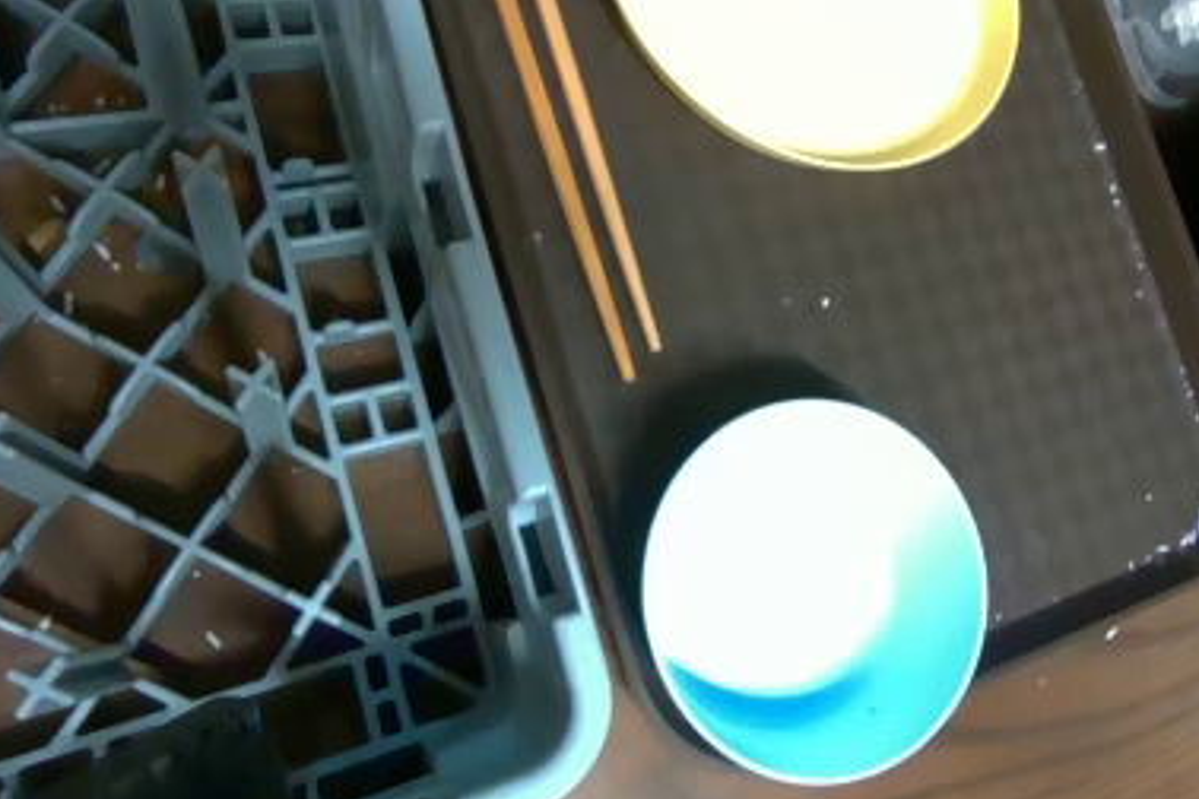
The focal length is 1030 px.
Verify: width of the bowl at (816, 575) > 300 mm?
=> No.
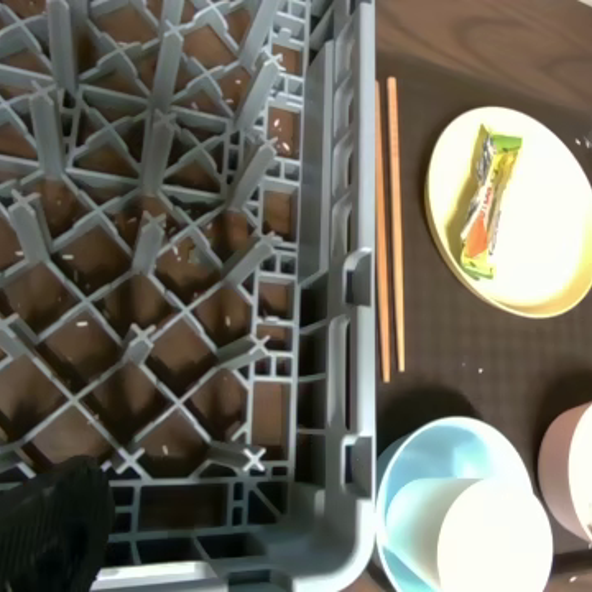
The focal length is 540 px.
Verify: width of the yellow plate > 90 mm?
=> Yes.
